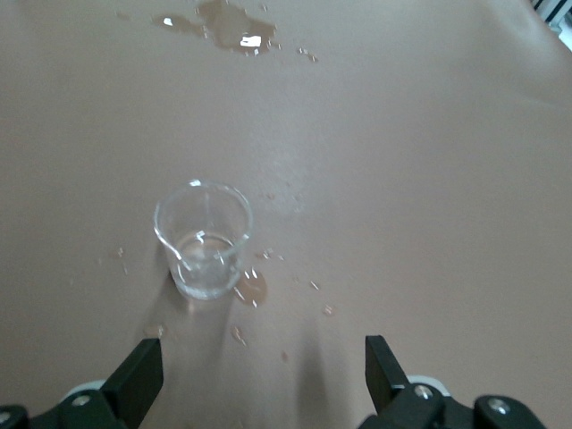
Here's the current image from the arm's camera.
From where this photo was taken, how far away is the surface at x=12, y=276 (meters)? Close to 0.206 m.
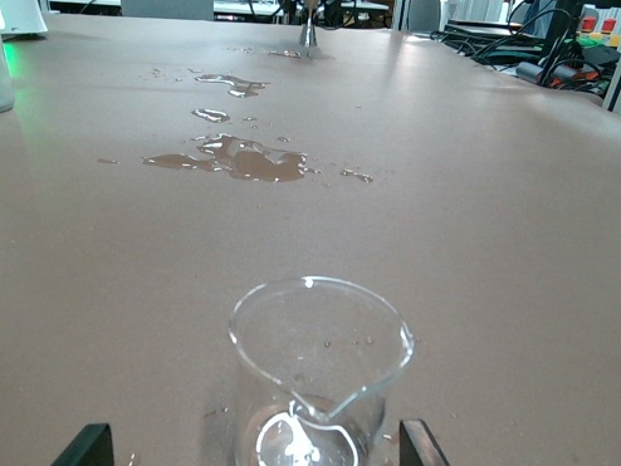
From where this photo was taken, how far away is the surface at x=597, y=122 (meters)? Close to 0.655 m.
